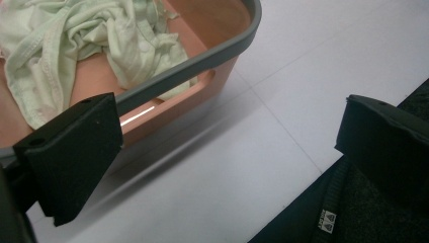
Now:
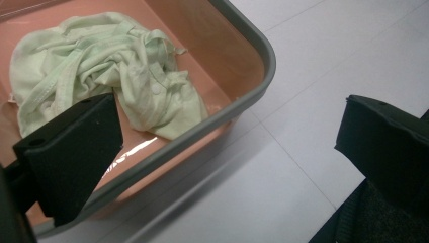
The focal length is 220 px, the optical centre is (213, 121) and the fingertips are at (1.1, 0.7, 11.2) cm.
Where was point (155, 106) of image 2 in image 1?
[142, 63]
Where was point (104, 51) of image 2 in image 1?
[93, 8]
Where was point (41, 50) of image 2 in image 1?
[30, 6]
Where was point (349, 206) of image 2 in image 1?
[337, 174]
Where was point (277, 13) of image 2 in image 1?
out of view
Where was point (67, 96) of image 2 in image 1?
[53, 49]
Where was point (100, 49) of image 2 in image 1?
[89, 6]
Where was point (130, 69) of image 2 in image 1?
[116, 23]
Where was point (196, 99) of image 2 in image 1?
[186, 61]
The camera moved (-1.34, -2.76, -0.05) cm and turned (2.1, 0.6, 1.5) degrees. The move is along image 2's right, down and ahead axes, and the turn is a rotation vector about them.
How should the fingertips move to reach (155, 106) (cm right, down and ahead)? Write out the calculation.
In image 1: (142, 63)
Lens distortion: small
Corrected for the turn = (142, 63) rotated by (-2.1, -0.6, -1.5) degrees = (139, 73)
Shift in y = 73 - 106 = -33 px
Pixels from centre = 73 - 121 = -48 px
Depth = (focal length × move down - pixels from centre × move ahead) / shift = (220 × (-2.76) - (-48) × (-0.05)) / (-33) = (-607.2 - 2.4) / (-33) = -609.6 / (-33) = 18.5 cm
Right of the camera = (x - centre x) × depth / focal length = (155 - 213) × 18.5 / 220 = -4.9 cm
Down from the camera = (y - centre y) × depth / focal length = (106 - 121) × 18.5 / 220 = -1.3 cm
Offset = (right, down, depth) - fingertips = (-4.9, -1.3, 18.5) - (1.1, 0.7, 11.2) = (-6.0, -2.0, 7.3) cm
Between the fingers? no
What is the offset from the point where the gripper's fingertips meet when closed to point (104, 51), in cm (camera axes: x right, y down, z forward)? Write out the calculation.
In image 1: (93, 8)
Lens distortion: small
Corrected for the turn = (93, 8) rotated by (-2.1, -0.6, -1.5) degrees = (89, 21)
Shift in y = 21 - 51 = -30 px
Pixels from centre = 21 - 121 = -100 px
Depth = (focal length × move down - pixels from centre × move ahead) / shift = (220 × (-2.76) - (-100) × (-0.05)) / (-30) = (-607.2 - 5) / (-30) = -612.2 / (-30) = 20.4 cm
Right of the camera = (x - centre x) × depth / focal length = (104 - 213) × 20.4 / 220 = -10.1 cm
Down from the camera = (y - centre y) × depth / focal length = (51 - 121) × 20.4 / 220 = -6.5 cm
Offset = (right, down, depth) - fingertips = (-10.1, -6.5, 20.4) - (1.1, 0.7, 11.2) = (-11.2, -7.2, 9.2) cm
Between the fingers? no
